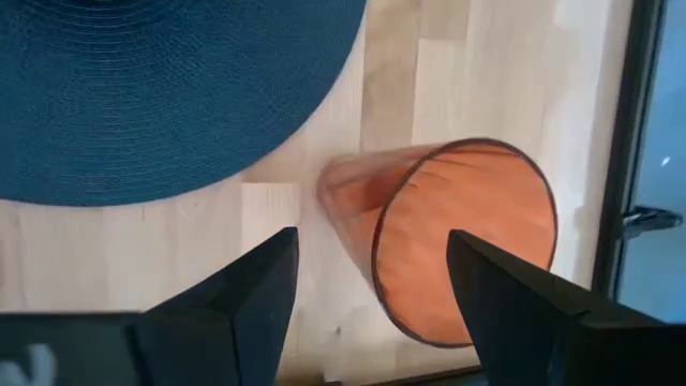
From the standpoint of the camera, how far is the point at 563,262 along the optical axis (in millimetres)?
381

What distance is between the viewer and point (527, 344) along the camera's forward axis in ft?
0.22

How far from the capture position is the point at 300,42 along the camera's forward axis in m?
0.27

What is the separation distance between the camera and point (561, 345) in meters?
0.06

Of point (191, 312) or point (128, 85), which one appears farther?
point (128, 85)

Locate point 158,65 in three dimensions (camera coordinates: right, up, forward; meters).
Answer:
(-0.129, 0.088, 0.241)

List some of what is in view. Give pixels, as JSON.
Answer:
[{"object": "orange cup", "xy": [429, 236]}]

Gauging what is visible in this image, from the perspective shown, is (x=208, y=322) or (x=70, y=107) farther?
(x=70, y=107)

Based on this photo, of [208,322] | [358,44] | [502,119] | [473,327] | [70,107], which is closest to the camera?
[208,322]

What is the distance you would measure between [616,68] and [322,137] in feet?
1.13

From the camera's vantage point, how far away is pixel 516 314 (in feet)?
0.23

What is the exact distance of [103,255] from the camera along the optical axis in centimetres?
24.4

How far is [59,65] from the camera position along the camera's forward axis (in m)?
0.22

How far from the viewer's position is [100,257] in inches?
9.60

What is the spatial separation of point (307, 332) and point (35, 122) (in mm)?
248

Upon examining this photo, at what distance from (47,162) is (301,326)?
0.721ft

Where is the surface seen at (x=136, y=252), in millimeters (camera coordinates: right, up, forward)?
(-149, -44, 250)

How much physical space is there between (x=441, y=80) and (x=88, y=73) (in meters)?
0.27
